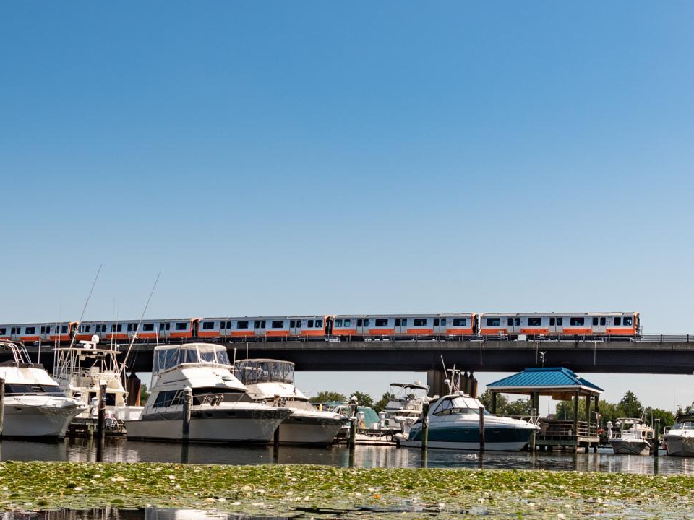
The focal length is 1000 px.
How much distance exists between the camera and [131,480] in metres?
21.6

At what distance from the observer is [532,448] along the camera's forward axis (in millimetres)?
64043

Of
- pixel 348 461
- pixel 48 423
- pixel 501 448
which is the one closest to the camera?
pixel 348 461

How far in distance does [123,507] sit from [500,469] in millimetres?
21676

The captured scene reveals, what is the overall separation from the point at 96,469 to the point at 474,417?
42.4 metres

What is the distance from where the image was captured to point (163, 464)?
30648 millimetres

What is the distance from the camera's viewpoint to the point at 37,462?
27815mm

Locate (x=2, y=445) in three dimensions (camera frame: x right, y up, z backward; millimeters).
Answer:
(-16681, -9075, -49476)

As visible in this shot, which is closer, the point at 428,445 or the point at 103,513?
the point at 103,513

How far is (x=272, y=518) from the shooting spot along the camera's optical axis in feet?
50.5

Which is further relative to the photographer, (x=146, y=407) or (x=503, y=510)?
(x=146, y=407)

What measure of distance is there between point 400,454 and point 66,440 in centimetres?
1975

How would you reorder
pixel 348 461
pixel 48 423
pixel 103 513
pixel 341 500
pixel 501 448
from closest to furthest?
pixel 103 513 < pixel 341 500 < pixel 348 461 < pixel 48 423 < pixel 501 448

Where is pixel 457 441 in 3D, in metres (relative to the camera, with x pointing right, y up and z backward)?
(7.17, -11.75, -63.75)

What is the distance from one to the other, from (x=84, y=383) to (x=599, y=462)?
37691 mm

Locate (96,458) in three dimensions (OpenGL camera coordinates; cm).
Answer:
(-1004, -802, -4063)

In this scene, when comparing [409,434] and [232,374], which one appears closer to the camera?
[232,374]

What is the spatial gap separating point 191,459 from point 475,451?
25.1 meters

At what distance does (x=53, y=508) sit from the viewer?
16108 mm

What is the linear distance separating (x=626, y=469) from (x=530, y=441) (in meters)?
20.4

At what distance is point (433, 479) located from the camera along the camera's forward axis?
79.6 feet

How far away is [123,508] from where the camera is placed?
54.0 feet

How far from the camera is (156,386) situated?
59021mm
